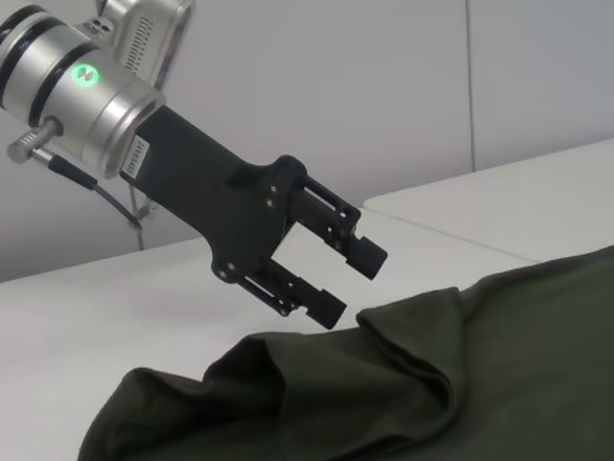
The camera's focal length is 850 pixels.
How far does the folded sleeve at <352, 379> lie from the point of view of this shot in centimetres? 43.4 cm
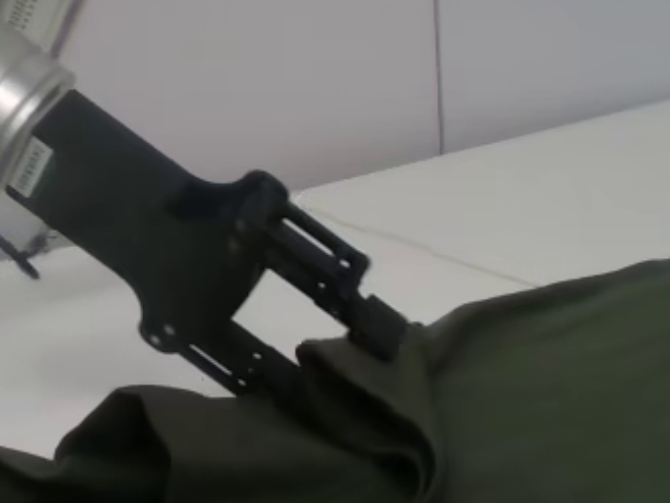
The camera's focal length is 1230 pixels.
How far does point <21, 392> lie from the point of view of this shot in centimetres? 57.2 cm
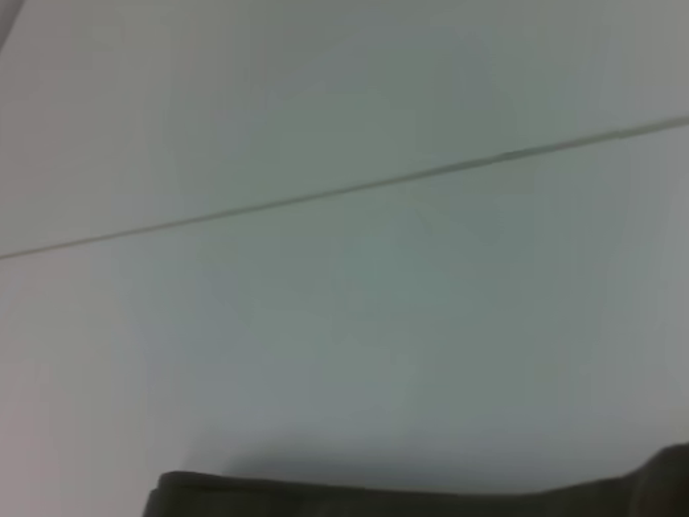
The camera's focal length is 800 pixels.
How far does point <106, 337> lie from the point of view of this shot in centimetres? 48.1 cm
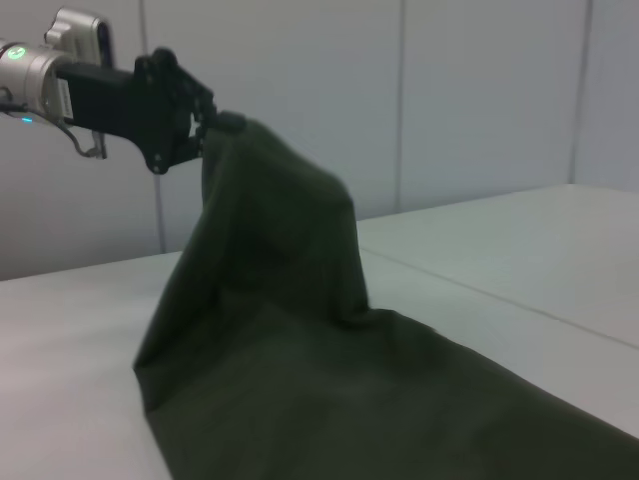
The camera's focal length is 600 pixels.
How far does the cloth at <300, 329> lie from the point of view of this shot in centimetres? 51.3 cm
